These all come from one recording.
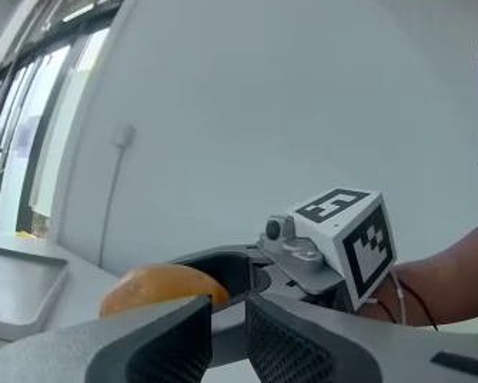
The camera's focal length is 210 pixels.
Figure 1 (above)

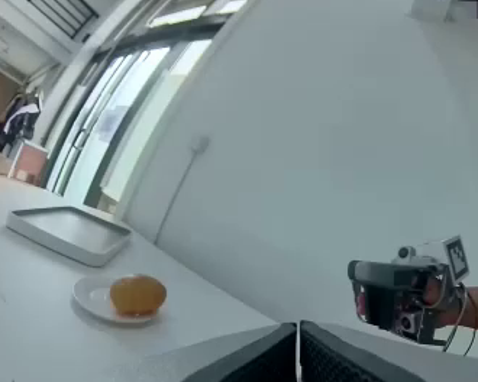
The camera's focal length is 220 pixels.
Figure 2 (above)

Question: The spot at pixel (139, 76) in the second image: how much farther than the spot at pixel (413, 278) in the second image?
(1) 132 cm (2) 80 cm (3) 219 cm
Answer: (3)

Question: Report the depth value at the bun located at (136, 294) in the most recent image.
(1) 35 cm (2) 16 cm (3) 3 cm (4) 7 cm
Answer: (1)

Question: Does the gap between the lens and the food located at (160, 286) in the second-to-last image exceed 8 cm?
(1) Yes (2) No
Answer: (1)

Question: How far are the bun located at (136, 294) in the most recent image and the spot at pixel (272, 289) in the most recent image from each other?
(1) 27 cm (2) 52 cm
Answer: (2)

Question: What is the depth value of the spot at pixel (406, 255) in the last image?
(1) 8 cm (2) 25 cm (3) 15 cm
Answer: (2)

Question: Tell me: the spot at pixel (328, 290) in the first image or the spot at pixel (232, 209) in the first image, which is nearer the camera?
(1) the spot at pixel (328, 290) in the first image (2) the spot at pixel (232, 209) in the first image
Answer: (1)

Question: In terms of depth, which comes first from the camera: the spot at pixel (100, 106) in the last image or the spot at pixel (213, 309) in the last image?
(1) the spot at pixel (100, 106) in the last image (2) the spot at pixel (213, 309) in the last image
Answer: (2)

